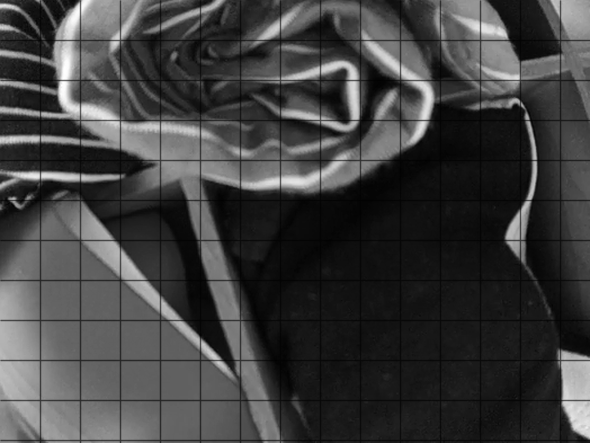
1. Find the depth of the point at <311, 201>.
About 7.5 centimeters.
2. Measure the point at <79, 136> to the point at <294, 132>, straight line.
About 4.3 centimeters.
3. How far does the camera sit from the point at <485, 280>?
About 6.3 centimeters.
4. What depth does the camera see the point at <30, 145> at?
About 5.9 centimeters.
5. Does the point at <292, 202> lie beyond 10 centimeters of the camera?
Nope.
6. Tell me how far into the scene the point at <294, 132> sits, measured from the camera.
About 6.8 centimeters.
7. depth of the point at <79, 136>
About 6.6 centimeters.
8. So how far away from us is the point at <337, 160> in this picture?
About 6.6 centimeters.
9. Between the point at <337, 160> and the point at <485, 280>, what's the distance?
About 3.5 centimeters.
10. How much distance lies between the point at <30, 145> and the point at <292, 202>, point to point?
About 5.3 centimeters.
